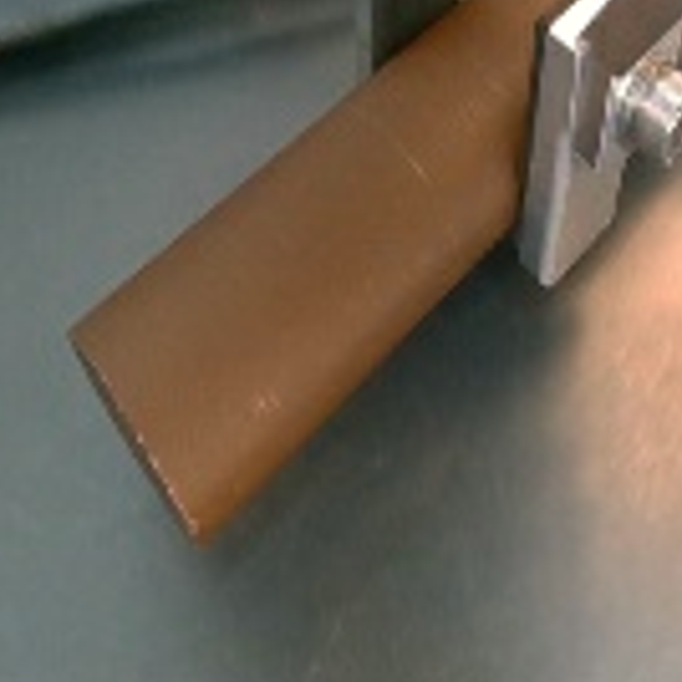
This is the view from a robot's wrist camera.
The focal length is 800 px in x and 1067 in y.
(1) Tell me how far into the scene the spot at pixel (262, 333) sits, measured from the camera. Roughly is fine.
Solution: 5 inches
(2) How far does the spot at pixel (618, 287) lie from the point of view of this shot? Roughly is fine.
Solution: 6 inches
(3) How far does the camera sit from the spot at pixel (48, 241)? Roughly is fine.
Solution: 7 inches
